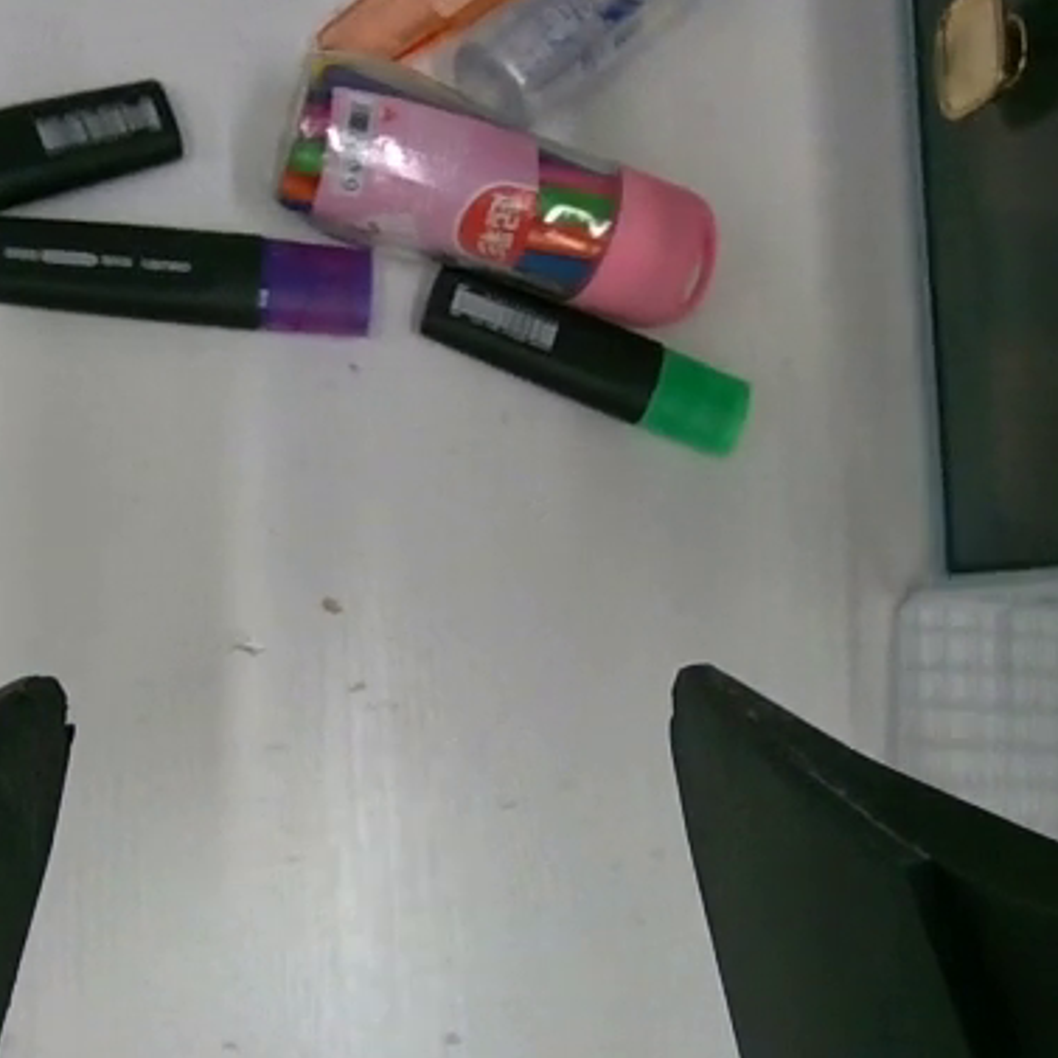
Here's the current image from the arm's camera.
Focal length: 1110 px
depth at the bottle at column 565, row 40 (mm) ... 324
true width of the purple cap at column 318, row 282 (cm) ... 3.0
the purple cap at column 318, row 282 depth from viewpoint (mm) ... 309
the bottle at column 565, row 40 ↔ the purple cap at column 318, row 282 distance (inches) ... 4.1
